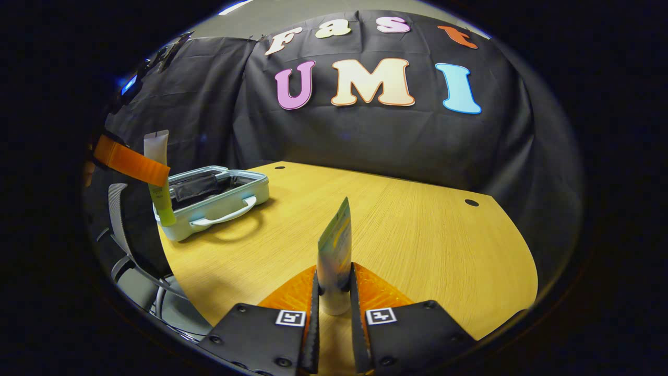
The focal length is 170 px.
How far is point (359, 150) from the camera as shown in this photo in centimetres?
72.2

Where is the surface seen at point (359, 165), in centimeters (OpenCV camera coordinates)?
(11.6, -13.9, 75.6)

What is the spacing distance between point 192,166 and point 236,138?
1.518ft

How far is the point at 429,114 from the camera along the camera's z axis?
52.5 cm

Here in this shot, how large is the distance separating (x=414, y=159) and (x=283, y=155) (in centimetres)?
67.7

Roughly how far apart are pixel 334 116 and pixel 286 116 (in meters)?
0.271

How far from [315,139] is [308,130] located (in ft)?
0.216

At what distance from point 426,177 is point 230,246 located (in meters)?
0.728

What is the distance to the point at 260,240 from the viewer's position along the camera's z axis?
0.976ft

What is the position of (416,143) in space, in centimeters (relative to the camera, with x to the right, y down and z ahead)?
(33.6, -22.8, 60.0)

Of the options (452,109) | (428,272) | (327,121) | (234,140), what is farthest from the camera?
(234,140)

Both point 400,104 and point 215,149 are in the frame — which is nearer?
point 400,104

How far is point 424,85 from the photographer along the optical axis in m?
0.479

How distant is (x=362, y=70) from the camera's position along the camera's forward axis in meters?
0.538

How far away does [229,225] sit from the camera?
329mm

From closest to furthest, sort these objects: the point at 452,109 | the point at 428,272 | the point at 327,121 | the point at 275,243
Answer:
the point at 428,272 < the point at 275,243 < the point at 452,109 < the point at 327,121

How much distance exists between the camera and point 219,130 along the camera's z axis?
789 mm

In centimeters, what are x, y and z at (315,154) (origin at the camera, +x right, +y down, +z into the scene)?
(-9.5, -21.6, 82.3)

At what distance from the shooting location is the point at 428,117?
20.94 inches

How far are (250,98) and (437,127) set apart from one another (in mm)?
984

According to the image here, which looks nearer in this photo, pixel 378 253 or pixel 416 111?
pixel 378 253

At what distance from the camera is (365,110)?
632 millimetres

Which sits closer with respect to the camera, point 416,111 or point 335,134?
point 416,111
